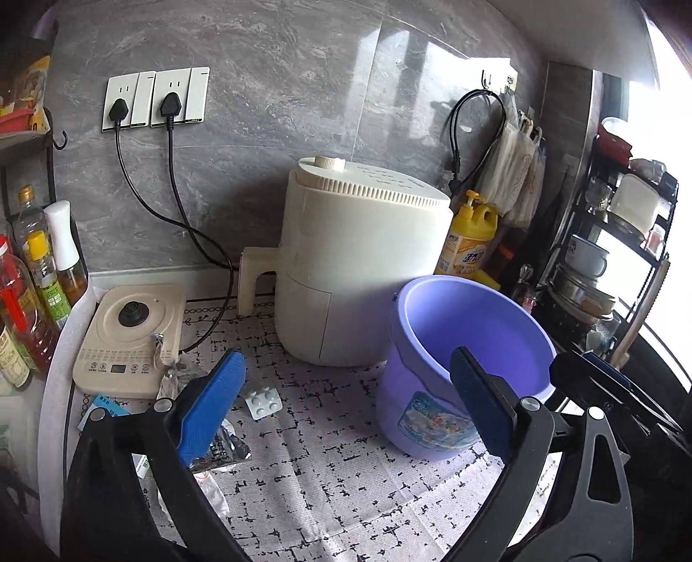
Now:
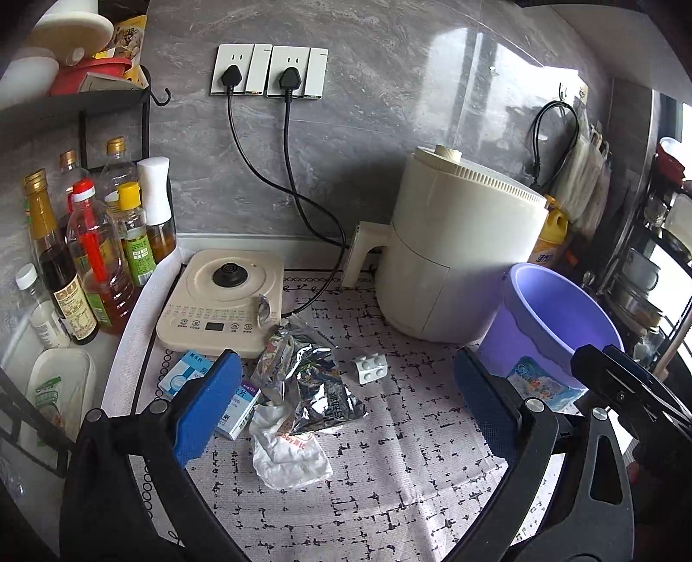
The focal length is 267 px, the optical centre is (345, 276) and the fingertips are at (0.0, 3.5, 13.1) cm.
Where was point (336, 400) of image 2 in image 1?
[220, 440]
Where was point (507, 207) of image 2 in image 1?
[397, 218]
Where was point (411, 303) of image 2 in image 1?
[302, 331]
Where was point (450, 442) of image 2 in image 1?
[357, 476]
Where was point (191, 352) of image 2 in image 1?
[101, 395]
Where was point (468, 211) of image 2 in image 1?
[348, 228]
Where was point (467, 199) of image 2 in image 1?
[345, 216]
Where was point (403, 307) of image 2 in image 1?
[294, 335]
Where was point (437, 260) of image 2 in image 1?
[317, 285]
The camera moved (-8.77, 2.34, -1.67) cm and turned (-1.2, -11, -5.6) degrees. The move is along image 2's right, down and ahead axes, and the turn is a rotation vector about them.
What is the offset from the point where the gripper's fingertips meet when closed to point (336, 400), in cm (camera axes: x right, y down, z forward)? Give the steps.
Match in image 1: (220, 440)
Lens distortion: too large to triangulate
Estimated depth ≈ 24.5 cm
Right of the camera ≈ -0.9 cm
Down from the camera ≈ 12.3 cm
Offset = (right, down, depth) - fingertips = (-0.9, 12.3, 24.5) - (0.0, 3.5, 13.1) = (-0.9, 8.8, 11.4) cm
Between the fingers? no
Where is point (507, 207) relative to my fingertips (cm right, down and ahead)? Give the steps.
Match in image 1: (397, 218)
Lens distortion: too large to triangulate
Estimated depth ≈ 25.6 cm
Right of the camera ≈ 18.5 cm
Down from the camera ≈ -7.9 cm
Offset = (right, down, depth) - fingertips = (18.5, -7.9, 25.6) - (0.0, 3.5, 13.1) = (18.5, -11.4, 12.5) cm
Between the fingers? no
